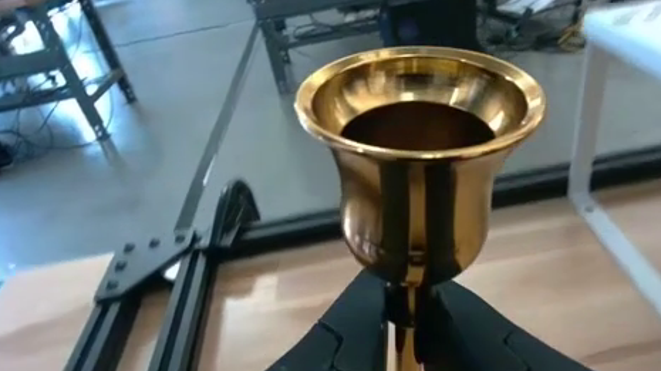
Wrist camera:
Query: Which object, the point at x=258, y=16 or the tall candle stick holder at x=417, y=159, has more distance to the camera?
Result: the point at x=258, y=16
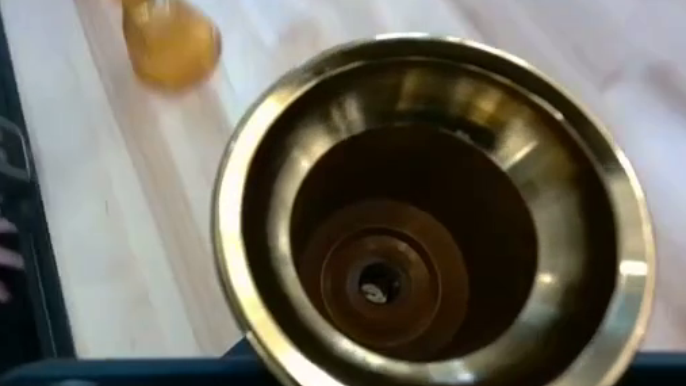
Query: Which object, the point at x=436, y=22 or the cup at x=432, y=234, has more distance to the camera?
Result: the point at x=436, y=22
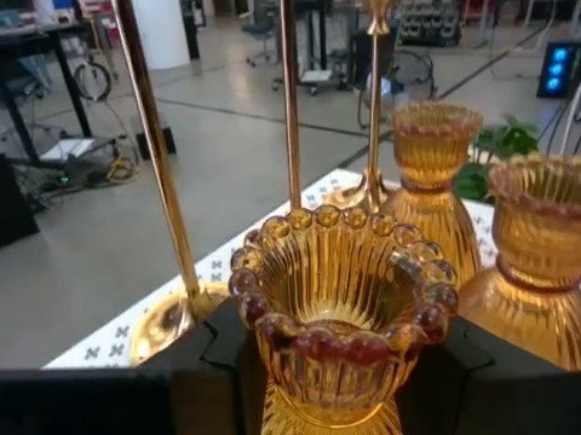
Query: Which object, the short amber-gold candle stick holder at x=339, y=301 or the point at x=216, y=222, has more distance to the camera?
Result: the point at x=216, y=222
